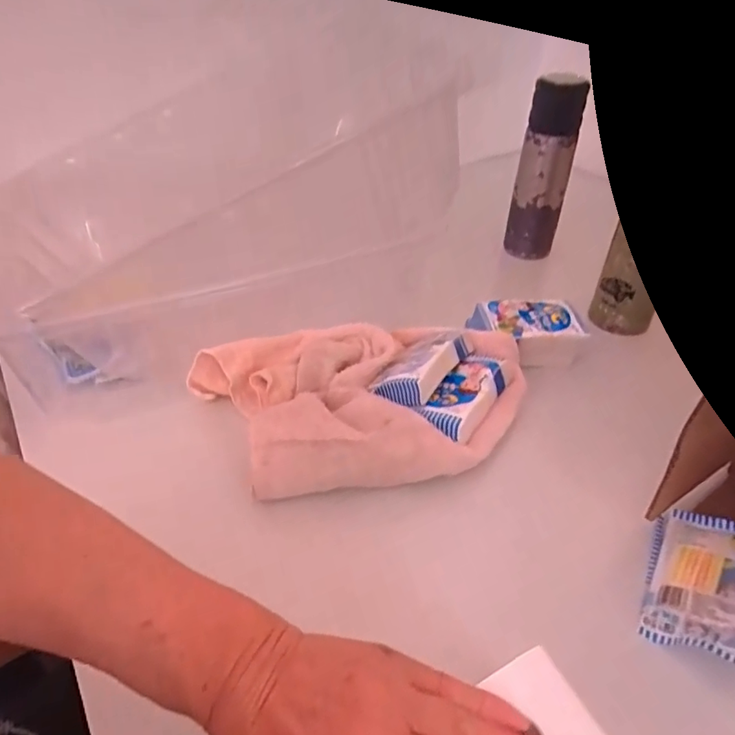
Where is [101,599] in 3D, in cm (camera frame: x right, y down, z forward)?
(-12.2, 10.7, 23.8)

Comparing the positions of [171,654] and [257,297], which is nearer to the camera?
[171,654]

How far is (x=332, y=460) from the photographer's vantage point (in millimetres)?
403

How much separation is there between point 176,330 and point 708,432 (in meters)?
0.454

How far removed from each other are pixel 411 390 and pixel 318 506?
0.130 meters

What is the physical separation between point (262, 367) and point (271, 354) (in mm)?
15

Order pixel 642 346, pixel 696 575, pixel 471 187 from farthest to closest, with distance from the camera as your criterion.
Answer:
1. pixel 642 346
2. pixel 471 187
3. pixel 696 575

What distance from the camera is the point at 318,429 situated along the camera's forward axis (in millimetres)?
405

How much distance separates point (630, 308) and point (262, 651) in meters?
0.516

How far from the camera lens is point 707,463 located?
0.400 m

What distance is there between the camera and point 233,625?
25.3 centimetres

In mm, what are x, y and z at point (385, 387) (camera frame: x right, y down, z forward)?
(16, 18, 459)

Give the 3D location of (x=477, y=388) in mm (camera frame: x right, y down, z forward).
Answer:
(98, 19, 463)

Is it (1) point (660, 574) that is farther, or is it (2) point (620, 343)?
(2) point (620, 343)

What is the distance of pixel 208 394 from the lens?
1.627ft

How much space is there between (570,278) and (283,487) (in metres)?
0.564

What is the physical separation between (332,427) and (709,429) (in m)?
0.264

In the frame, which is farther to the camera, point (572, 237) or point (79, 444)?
point (572, 237)

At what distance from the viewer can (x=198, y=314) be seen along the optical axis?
19.34 inches

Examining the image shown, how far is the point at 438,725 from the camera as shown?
8.91 inches

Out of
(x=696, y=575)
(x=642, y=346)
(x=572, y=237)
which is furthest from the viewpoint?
(x=572, y=237)

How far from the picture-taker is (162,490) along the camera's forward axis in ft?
1.588

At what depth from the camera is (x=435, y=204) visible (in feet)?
1.661
